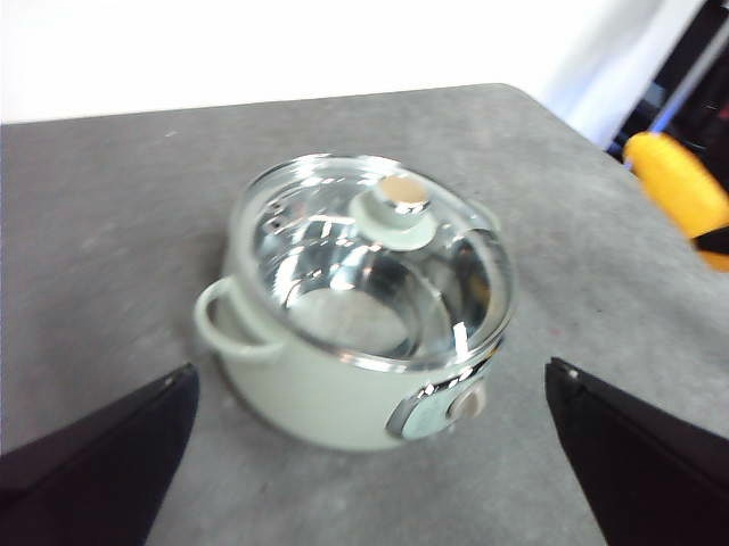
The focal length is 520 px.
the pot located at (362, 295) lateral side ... left
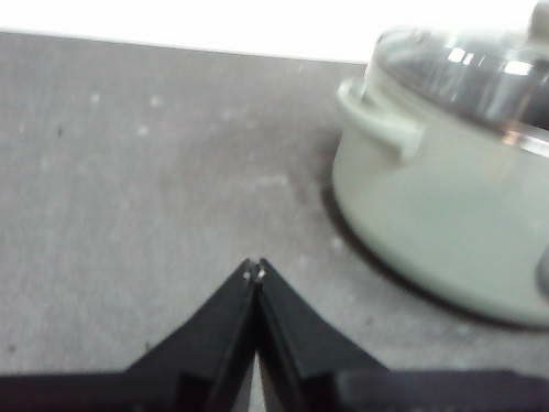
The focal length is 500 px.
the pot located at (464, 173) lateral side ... right
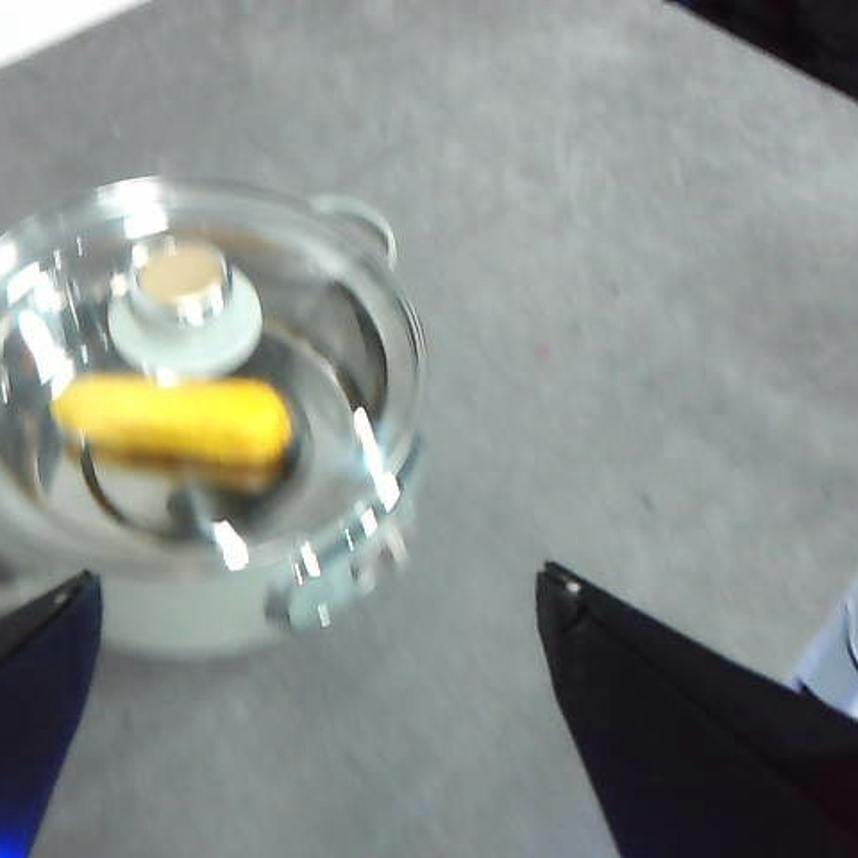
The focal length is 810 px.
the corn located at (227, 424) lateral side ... left
